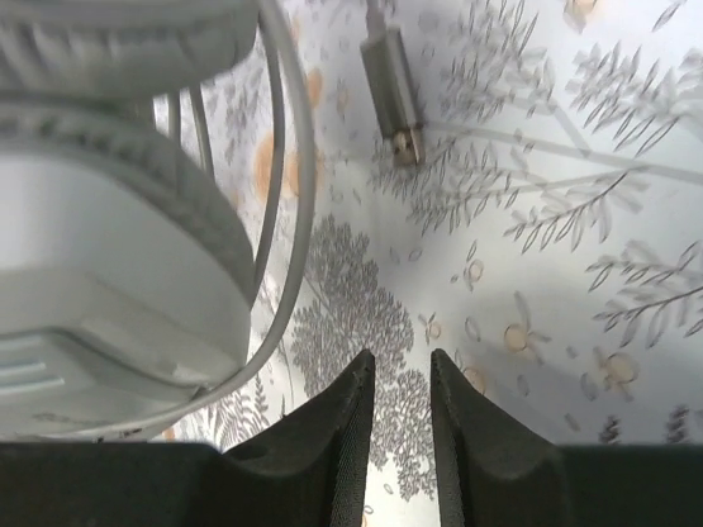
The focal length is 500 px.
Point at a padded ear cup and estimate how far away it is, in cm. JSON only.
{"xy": [119, 50], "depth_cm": 8.4}
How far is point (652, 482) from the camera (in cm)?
3.2
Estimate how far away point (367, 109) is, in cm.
20.8
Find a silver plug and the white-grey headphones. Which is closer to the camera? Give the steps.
Silver plug: at (386, 70), depth: about 18.7 cm
White-grey headphones: at (131, 273), depth: about 9.2 cm
Depths: 9.2 < 18.7
Closer to the camera: white-grey headphones
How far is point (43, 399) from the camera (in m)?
0.104
